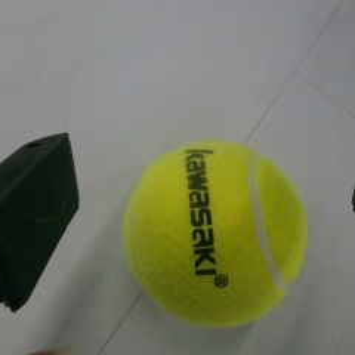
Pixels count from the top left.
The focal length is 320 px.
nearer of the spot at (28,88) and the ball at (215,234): ball at (215,234)
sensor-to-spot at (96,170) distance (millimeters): 153
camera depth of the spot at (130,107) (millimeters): 165
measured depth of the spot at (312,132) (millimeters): 178
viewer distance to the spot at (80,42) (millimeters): 171
